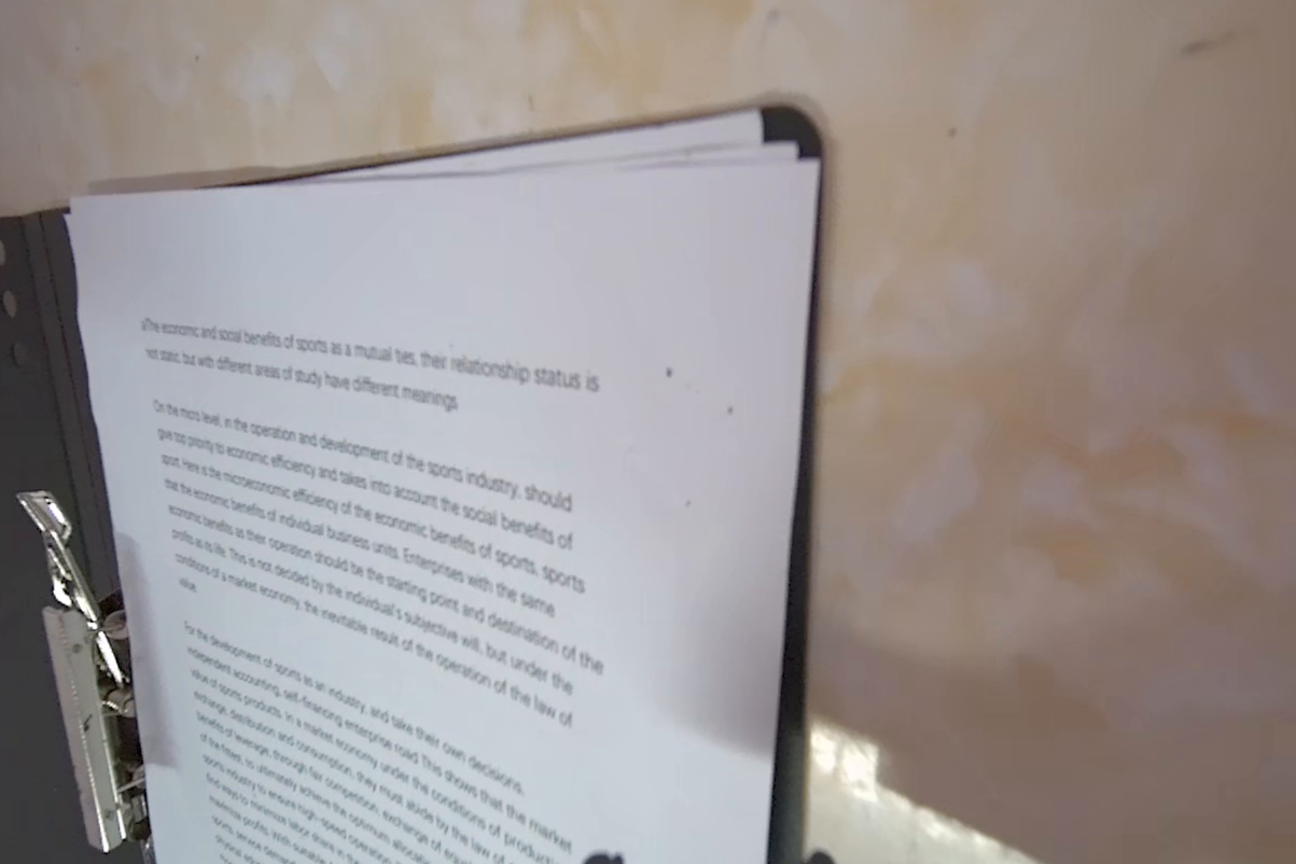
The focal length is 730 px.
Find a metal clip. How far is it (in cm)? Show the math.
Location: (87, 630)
Endpoints: (61, 508), (128, 839)
Span in the image = sqrt((128 - 61)**2 + (839 - 508)**2) = 338 px
Real span ~ 10.2 cm
Depth = focal length * real span / span in the image = 730 * 10.2 / 338 = 22.0 cm
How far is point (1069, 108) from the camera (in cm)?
8.1
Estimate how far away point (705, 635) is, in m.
0.117
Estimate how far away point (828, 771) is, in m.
0.111
